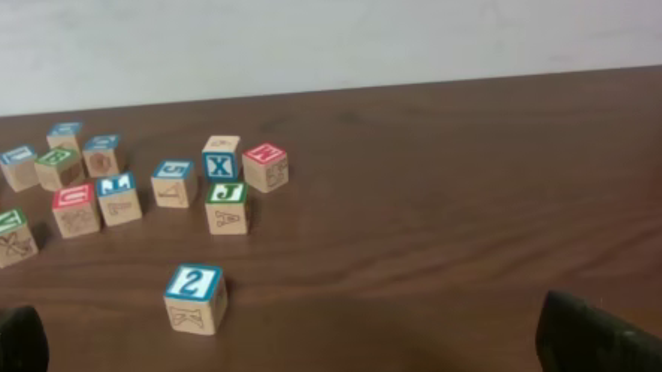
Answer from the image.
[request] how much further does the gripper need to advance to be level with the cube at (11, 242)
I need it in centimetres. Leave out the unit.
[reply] 23.3
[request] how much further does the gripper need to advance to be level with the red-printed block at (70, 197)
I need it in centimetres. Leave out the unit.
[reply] 27.1
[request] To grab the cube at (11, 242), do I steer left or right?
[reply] left
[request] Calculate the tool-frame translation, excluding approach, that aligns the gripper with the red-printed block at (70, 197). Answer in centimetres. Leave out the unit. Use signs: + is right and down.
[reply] -17.1, 11.2
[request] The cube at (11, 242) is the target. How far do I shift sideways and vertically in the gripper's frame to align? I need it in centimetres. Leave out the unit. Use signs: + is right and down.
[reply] -20.4, 13.0
